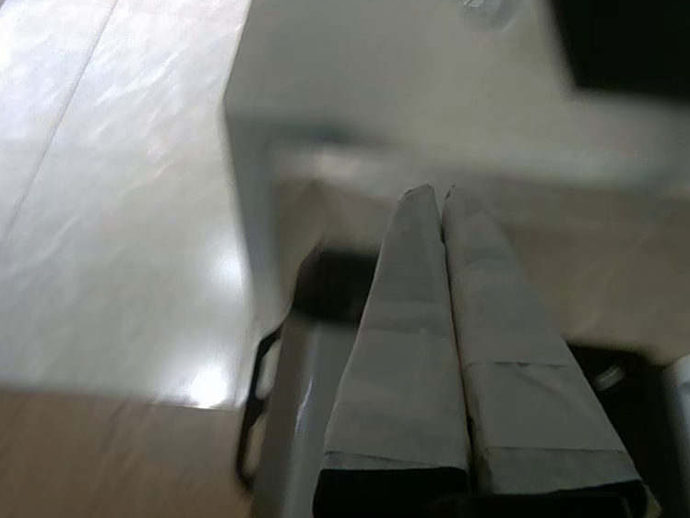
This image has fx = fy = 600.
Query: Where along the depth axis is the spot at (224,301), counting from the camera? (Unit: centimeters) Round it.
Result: 140 centimeters
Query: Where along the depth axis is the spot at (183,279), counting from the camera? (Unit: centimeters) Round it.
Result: 142 centimeters
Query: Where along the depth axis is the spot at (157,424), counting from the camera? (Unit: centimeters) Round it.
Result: 125 centimeters
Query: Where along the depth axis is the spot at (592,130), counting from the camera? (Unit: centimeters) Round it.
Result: 59 centimeters
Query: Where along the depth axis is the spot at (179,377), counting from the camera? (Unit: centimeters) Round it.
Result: 130 centimeters
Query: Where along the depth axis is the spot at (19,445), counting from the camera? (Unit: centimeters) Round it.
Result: 122 centimeters
